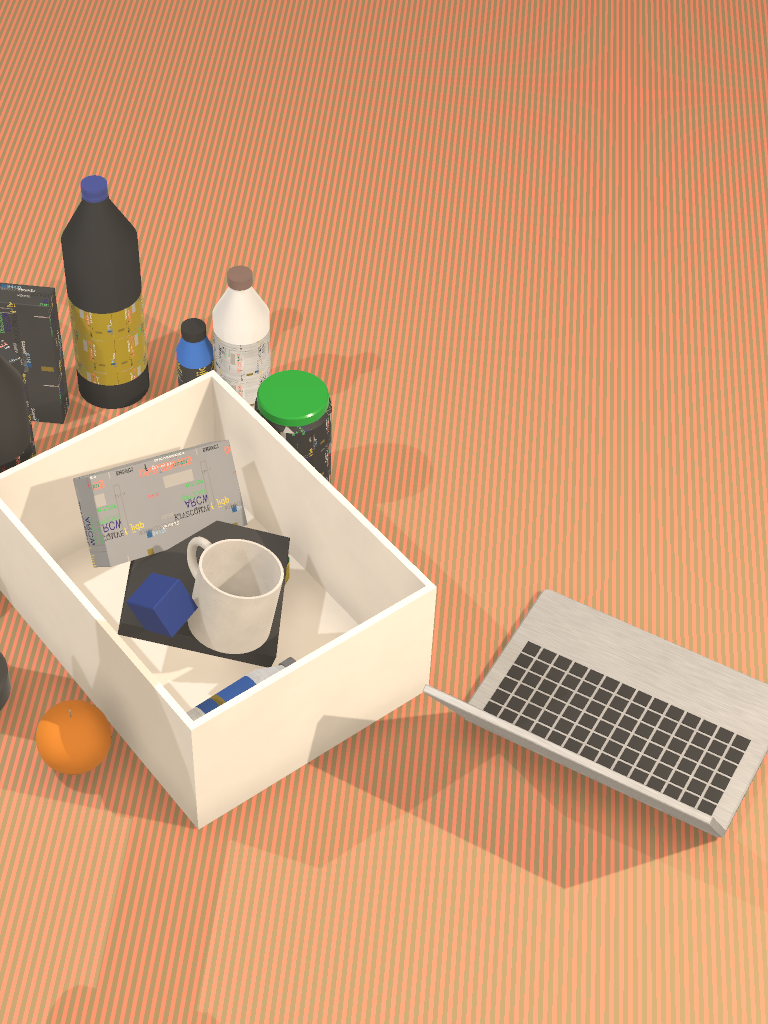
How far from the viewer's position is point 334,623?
2.081 meters

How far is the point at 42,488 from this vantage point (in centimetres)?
203.7

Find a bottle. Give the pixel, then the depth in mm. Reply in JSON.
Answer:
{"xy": [105, 300], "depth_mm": 2176}

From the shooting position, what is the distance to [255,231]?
2.547m

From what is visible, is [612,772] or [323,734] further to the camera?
[323,734]

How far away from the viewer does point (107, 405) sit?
2.300m

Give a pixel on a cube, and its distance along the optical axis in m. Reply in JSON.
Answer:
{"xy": [162, 604], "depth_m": 1.896}

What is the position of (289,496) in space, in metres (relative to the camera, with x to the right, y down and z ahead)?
(-0.105, -0.017, 2.078)

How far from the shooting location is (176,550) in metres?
2.027

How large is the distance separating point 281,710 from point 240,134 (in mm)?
1125

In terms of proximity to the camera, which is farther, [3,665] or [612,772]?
[3,665]

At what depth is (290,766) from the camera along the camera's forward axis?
6.356ft

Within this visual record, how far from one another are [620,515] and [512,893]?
53.7 centimetres

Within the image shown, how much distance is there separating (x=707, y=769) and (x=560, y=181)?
101.5 centimetres

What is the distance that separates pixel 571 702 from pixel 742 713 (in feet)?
0.602

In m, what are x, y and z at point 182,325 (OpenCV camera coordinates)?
(-0.241, -0.223, 2.233)

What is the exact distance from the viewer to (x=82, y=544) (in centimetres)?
214.0

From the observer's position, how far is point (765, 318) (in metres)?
2.459

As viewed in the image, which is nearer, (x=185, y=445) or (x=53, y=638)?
(x=53, y=638)
